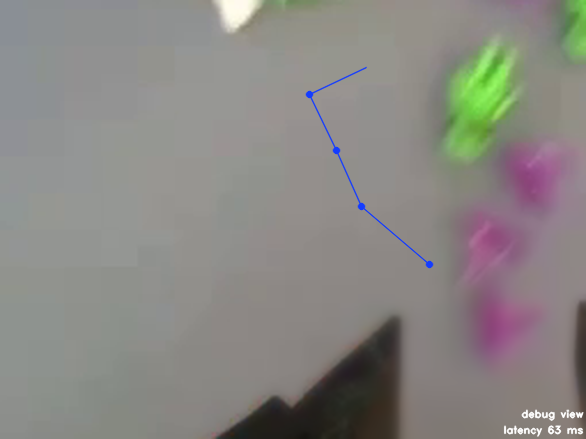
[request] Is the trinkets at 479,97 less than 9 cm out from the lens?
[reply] no
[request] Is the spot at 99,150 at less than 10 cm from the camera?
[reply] no
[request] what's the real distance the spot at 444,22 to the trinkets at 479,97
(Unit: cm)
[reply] 2.9
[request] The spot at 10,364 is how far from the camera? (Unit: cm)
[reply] 20.7
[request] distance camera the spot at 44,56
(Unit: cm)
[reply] 21.2
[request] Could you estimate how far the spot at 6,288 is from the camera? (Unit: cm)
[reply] 20.7
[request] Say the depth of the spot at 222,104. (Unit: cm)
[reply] 21.6
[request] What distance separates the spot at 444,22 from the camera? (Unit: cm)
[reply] 22.4
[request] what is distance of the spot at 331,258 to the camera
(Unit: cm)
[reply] 21.6
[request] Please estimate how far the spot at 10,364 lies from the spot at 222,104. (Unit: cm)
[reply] 8.9
